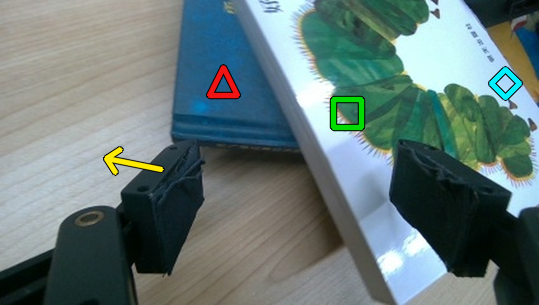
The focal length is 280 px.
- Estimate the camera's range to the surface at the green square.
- 4.1 inches.
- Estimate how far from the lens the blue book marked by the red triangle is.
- 4.7 inches.
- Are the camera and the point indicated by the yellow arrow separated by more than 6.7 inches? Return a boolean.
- False
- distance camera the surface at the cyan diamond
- 5.6 inches.
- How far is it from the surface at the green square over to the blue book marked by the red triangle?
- 2.1 inches.
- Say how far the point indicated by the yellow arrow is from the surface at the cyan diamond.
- 7.9 inches.
